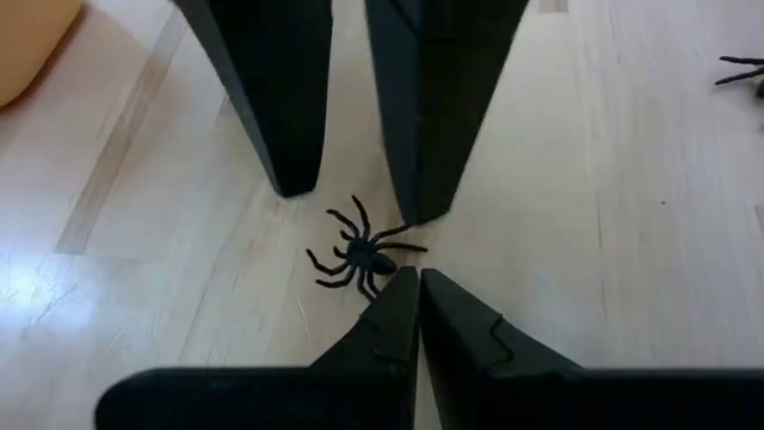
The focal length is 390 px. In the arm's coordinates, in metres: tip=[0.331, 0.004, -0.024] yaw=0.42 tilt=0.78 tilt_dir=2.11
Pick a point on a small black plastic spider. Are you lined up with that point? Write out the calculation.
Small black plastic spider: at (362, 256)
Where the gripper would land, going straight down: (421, 285)
Offset right in the image ≈ -0.016 m
Offset up in the image ≈ 0.007 m
Image right, in the arm's axes = (cos(yaw), sin(yaw)) = (cos(0.42), sin(0.42)) = (0.913, 0.408)
Image up, in the arm's axes = (-sin(yaw), cos(yaw)) = (-0.408, 0.913)
Move = offset right × image right + offset up × image up = -0.016 × (0.913, 0.408) + 0.007 × (-0.408, 0.913) = (-0.017, 0.000) m
Goal = tip + move = (0.331, 0.004) + (-0.017, 0.000) = (0.314, 0.004) m
Distance to move = √((-0.017)² + 0.000²) = 0.017 m
Lined up (within 0.02 m)? 0.017 < 0.02, so yes
